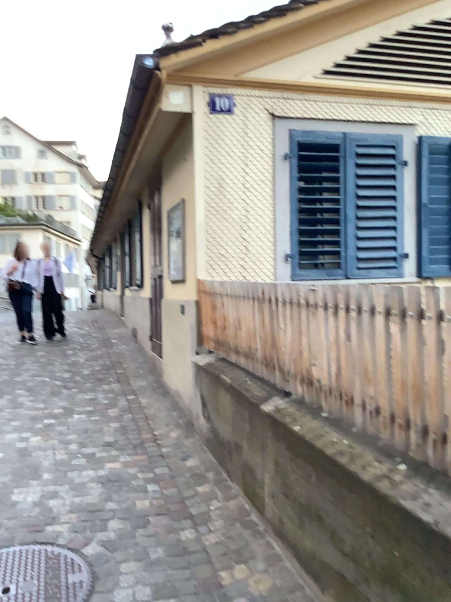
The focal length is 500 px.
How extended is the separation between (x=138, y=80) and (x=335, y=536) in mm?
3608

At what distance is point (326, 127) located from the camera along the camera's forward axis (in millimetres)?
4316

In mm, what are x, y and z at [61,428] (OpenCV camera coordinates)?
(-1332, 1088, 4055)

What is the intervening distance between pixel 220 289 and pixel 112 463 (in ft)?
4.62

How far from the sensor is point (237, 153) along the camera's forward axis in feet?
13.7

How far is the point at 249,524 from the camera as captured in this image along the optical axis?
8.51ft

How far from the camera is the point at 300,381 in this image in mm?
2318

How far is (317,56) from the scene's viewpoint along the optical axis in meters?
4.24

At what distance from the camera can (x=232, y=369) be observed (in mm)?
3248

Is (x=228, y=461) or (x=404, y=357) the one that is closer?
(x=404, y=357)

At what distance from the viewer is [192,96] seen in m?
4.06

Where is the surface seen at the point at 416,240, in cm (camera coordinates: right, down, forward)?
(173, -49, 449)

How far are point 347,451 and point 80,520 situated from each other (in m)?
1.61

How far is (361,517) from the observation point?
1.69 metres

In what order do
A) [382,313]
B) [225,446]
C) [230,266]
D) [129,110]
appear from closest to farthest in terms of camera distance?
[382,313]
[225,446]
[230,266]
[129,110]

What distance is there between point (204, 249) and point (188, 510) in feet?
6.69

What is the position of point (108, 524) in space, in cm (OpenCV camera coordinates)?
(-61, 121, 262)

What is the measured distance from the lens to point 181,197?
4.45 meters

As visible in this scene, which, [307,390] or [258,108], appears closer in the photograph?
[307,390]

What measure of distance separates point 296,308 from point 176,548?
131cm

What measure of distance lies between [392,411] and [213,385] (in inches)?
72.1

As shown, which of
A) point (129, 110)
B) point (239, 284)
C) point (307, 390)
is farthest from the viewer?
point (129, 110)

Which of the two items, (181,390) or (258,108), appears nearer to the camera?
(258,108)
